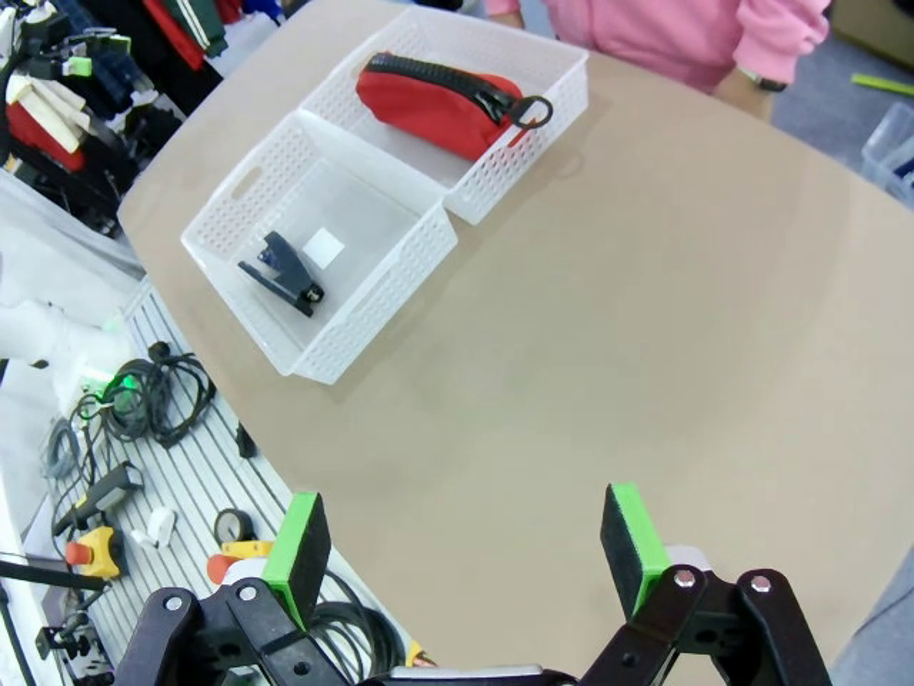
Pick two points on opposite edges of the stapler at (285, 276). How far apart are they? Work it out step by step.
Actual size ≈ 4.5 cm
Opposite edges: (273, 292), (299, 260)
Size in the image = √((299 - 273)² + (292 - 260)²) = 41 px
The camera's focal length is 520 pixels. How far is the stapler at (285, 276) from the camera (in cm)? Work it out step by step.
Depth = focal length · actual size / size in the image = 520 · 4.5 / 41 = 57.1 cm
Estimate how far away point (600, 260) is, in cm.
44.9
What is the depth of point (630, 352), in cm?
41.2
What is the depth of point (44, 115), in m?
1.215
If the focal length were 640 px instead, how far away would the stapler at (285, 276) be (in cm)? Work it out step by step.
Depth = focal length · actual size / size in the image = 640 · 4.5 / 41 = 70.2 cm
